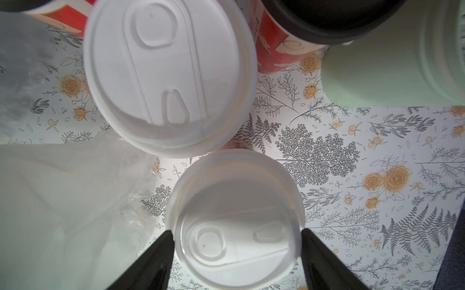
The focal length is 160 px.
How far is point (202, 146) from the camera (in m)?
0.090
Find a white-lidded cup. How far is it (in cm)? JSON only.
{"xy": [170, 55], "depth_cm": 7.5}
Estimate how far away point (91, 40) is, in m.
0.074
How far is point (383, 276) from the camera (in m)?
0.323
